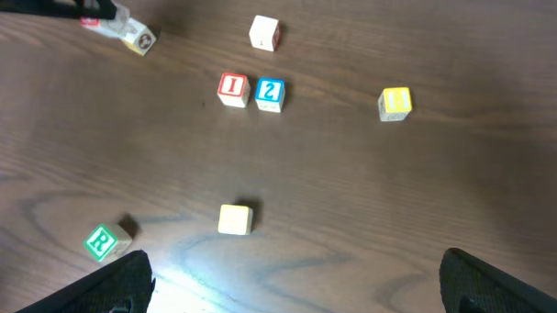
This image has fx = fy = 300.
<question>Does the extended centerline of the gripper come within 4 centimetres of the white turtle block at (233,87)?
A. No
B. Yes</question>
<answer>A</answer>
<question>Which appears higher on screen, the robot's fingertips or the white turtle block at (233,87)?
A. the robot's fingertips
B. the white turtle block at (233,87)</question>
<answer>B</answer>
